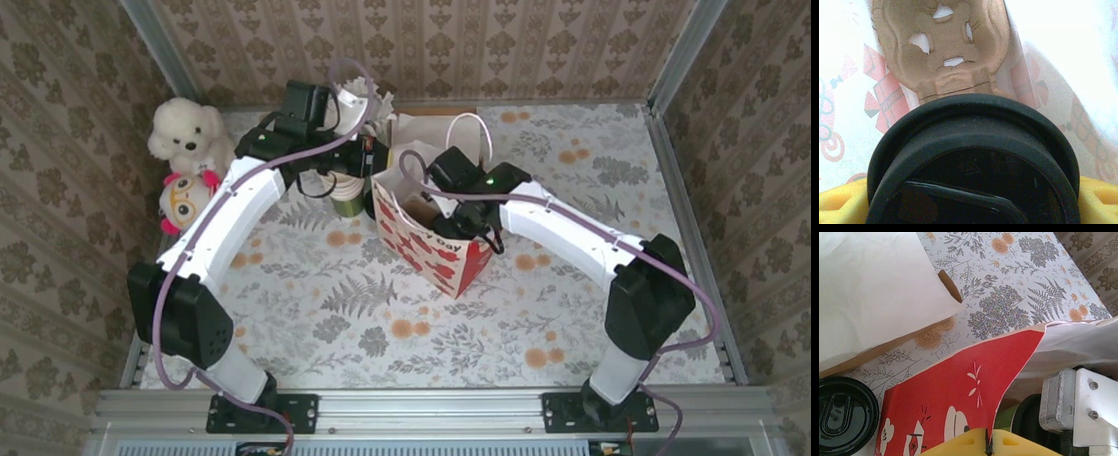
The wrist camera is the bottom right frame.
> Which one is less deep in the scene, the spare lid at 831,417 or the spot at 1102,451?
the spot at 1102,451
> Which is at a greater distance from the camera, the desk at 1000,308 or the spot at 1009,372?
the desk at 1000,308
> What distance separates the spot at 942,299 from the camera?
0.360 meters
